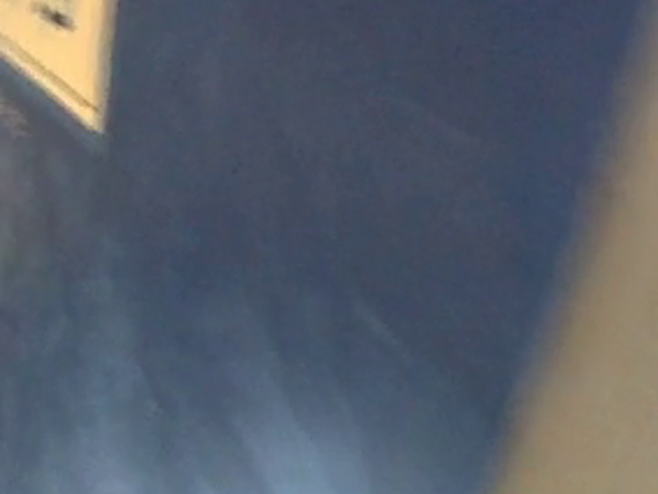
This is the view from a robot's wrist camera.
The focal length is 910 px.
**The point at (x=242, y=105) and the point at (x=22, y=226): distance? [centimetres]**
~7.0 centimetres.

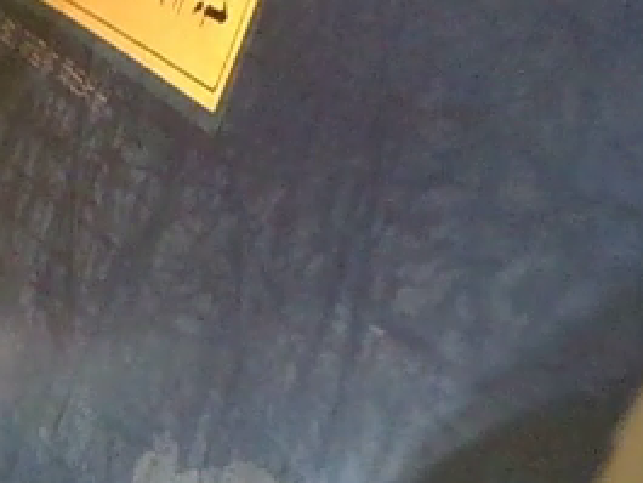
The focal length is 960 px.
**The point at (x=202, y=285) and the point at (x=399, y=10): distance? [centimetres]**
~4.4 centimetres.

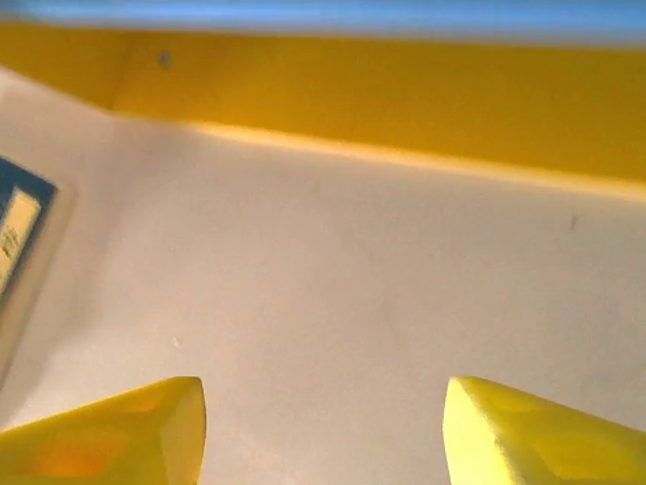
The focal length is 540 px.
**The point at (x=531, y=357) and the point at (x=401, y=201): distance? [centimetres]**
~8.5 centimetres.

